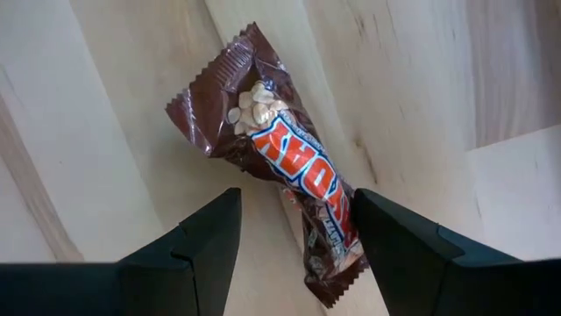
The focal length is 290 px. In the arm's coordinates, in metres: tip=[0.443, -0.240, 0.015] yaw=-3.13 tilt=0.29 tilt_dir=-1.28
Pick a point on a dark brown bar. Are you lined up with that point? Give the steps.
Dark brown bar: pixel (280, 167)
Spot straight below the gripper: (307, 204)
Gap right in the picture ≈ -0.009 m
Gap up in the picture ≈ 0.016 m
Picture right, in the arm's axes = (cos(yaw), sin(yaw)) = (cos(-3.13), sin(-3.13)) = (-1.000, -0.012)
Picture up, in the arm's axes = (-sin(yaw), cos(yaw)) = (0.012, -1.000)
Move = gap right × picture right + gap up × picture up = -0.009 × (-1.000, -0.012) + 0.016 × (0.012, -1.000) = (0.009, -0.016) m
Goal = tip + move = (0.443, -0.240) + (0.009, -0.016) = (0.452, -0.256) m
Length of the move = √(0.009² + (-0.016)²) = 0.018 m
Lined up (within 0.02 m)? 0.018 < 0.02, so yes
